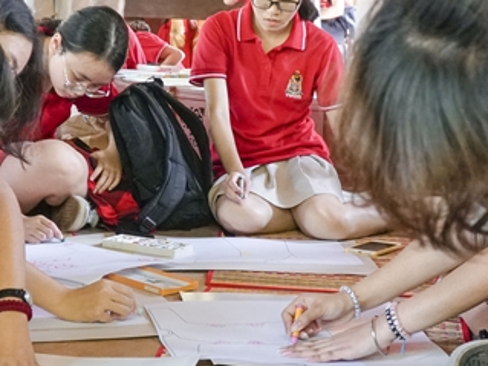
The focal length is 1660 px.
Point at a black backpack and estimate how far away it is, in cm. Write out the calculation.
Position in the image: (162, 158)
Edges: (143, 83), (179, 228)
Apparent size = sqrt((179 - 143)^2 + (228 - 83)^2) = 149 px
Actual size ≈ 37.3 cm
Distance = focal length * actual size / apparent size = 1660 * 37.3 / 149 = 415.6 cm
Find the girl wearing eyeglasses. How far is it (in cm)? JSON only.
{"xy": [274, 103], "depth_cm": 438.9}
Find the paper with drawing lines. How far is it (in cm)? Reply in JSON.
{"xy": [268, 339], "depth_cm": 289.8}
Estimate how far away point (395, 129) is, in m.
1.716
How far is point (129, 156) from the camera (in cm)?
412.4
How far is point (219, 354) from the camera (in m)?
2.812
